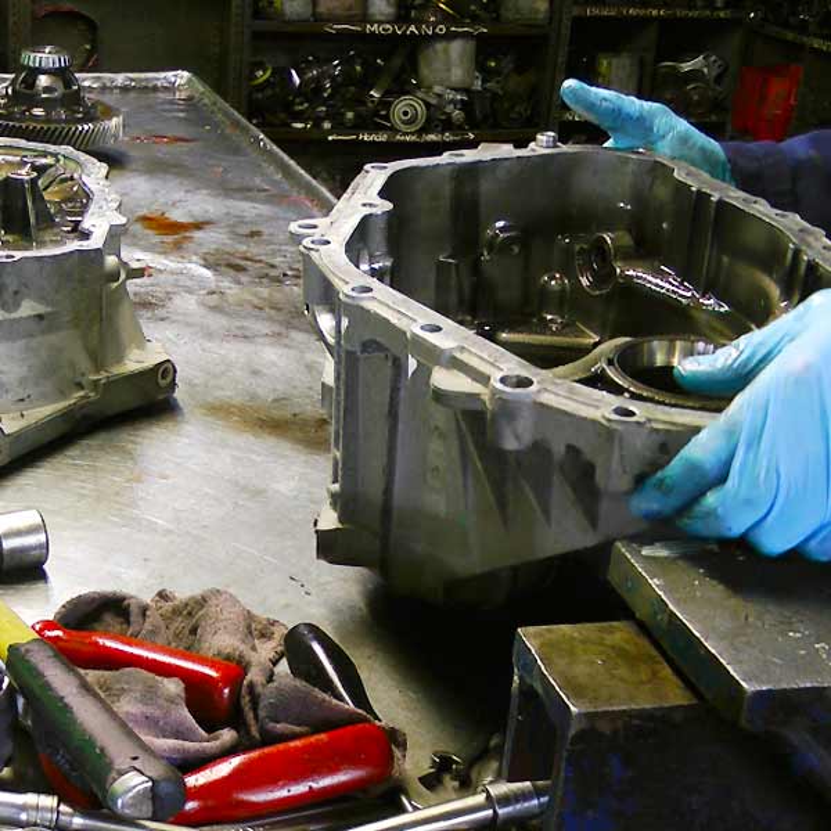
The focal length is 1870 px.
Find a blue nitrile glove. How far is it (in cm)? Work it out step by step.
Location: (647, 128)
Edges: (561, 89), (729, 166)
Apparent span = sqrt((729 - 561)^2 + (166 - 89)^2) = 185 px
Physical span: about 14.1 cm
Depth = focal length * physical span / apparent span = 1870 * 14.1 / 185 = 142.5 cm
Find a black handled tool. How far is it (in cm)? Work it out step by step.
Location: (330, 673)
Edges: (295, 626), (417, 806)
Apparent span = sqrt((417 - 295)^2 + (806 - 626)^2) = 217 px
Physical span: about 12.1 cm
Depth = focal length * physical span / apparent span = 1870 * 12.1 / 217 = 104.3 cm
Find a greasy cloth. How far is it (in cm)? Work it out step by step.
Location: (189, 633)
Edges: (69, 600), (272, 669)
Apparent span = sqrt((272 - 69)^2 + (669 - 600)^2) = 214 px
Physical span: about 12.4 cm
Depth = focal length * physical span / apparent span = 1870 * 12.4 / 214 = 108.4 cm
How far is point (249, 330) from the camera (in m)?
1.557
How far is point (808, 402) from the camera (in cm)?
90.4
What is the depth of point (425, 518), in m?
1.044
